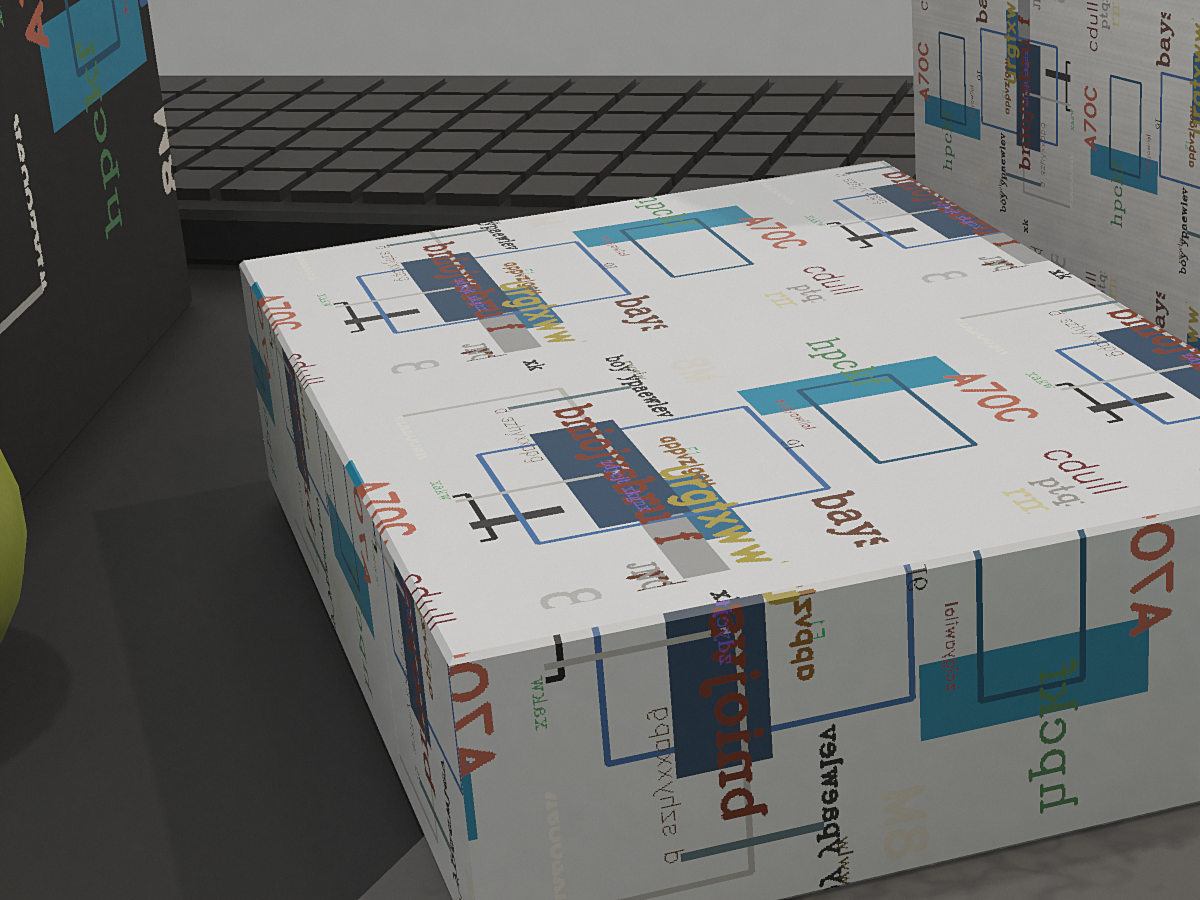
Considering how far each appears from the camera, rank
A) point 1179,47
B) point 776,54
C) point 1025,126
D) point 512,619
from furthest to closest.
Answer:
point 776,54 → point 1025,126 → point 1179,47 → point 512,619

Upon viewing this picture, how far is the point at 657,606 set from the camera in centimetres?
27.7

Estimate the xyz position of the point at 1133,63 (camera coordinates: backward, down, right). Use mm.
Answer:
(-427, -71, 98)

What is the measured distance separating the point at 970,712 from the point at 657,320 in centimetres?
10.3

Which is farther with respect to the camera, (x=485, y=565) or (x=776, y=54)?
(x=776, y=54)

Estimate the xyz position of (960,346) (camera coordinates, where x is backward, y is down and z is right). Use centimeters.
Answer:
(-35.0, -1.6, 5.4)

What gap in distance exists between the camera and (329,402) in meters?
0.348

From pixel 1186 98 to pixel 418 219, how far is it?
7.81 inches

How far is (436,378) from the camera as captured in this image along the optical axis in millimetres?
354

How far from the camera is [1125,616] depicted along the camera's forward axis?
29.3cm

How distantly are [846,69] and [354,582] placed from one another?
59.1cm

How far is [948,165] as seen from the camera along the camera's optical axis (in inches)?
19.11

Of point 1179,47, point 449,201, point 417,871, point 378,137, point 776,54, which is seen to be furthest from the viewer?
point 776,54

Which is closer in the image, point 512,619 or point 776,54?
point 512,619

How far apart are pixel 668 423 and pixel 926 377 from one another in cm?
3.9

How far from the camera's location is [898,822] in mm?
294

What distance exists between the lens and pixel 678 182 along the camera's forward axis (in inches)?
21.95

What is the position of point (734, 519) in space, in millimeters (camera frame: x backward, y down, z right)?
(-298, 9, 17)

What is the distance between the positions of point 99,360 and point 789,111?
20.4cm

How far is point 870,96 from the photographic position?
61.1 centimetres

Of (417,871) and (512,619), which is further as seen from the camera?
(417,871)

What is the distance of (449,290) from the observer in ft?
1.290

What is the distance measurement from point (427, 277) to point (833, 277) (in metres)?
0.070
